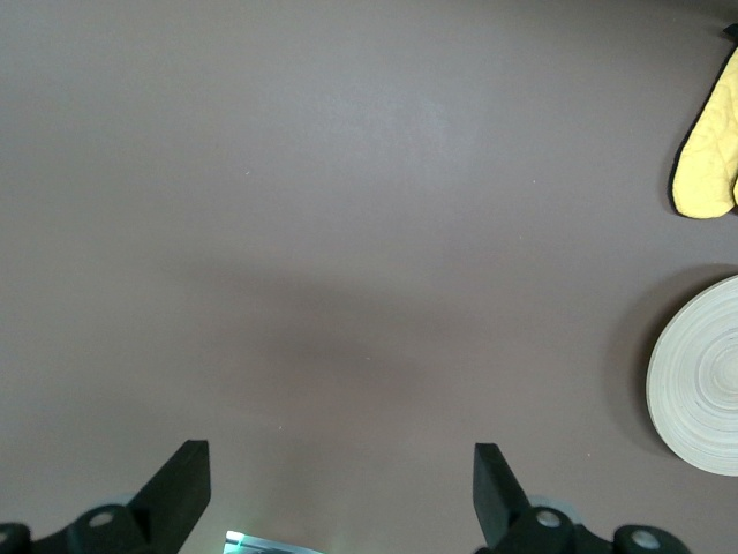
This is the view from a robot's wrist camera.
Give me the range from the camera to the mitt at (709,149). (Unit: centimeters)

Somewhere near 56.4 centimetres.

Is the surface at (721,376) at less than 130 centimetres from the camera?

Yes.

Find the depth of the surface at (249,534). (Unit: centimeters)

68.9 centimetres.

depth from camera for the surface at (566,201)
(Unit: centimeters)

Looks like 58.9 centimetres.

Does the surface at (623,338) lie beyond 100 centimetres of the camera?

No.

Along the viewing direction, how far away is the surface at (55,308)? (Unit: centimeters)

Its depth is about 61.3 centimetres.

Depth to the surface at (286,261), please. (Unit: centimeters)

Approximately 60.1 centimetres.

How far away does the surface at (513,431) sit from the point where this was shot? (Unit: centimeters)

Estimated at 65.6 centimetres.

